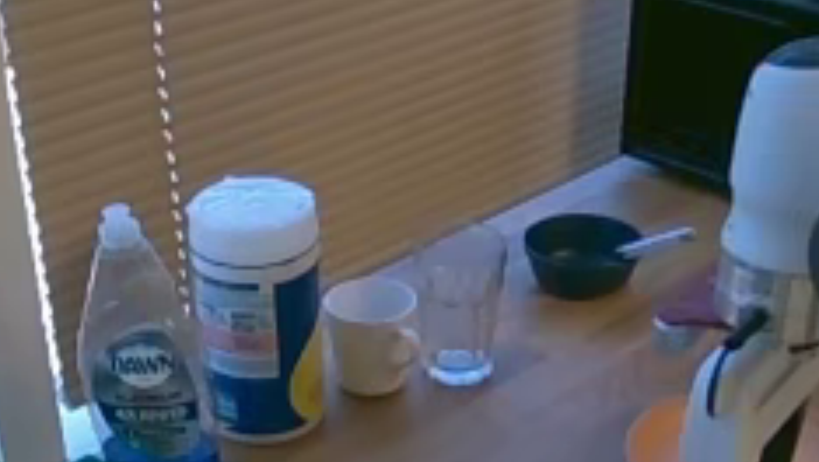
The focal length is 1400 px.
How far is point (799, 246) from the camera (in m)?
0.842
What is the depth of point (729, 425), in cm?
85.0
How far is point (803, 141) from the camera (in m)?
0.809
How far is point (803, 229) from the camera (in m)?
0.835
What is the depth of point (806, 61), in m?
0.806
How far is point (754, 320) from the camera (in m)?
0.867
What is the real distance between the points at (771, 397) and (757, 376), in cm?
4.5
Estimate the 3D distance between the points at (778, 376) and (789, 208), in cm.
12.4
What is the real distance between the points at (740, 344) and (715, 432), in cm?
5.6
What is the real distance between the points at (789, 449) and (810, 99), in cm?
29.2
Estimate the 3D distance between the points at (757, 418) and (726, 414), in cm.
4.2
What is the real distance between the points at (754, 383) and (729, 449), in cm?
4.3
